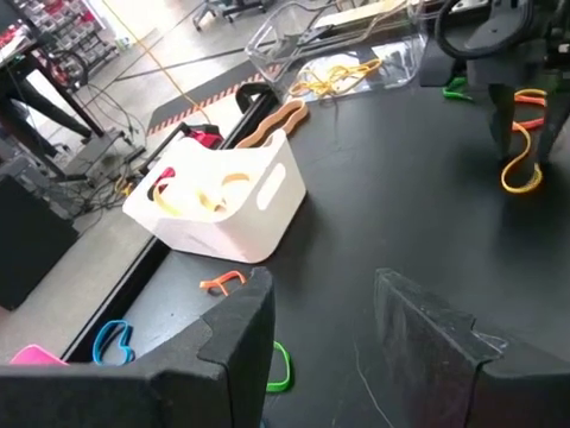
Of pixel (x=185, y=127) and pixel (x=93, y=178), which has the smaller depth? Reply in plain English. Pixel (x=185, y=127), it seems.
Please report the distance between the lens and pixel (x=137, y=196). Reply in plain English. About 19.3 in.
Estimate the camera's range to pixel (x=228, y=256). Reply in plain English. It's about 17.0 in away.
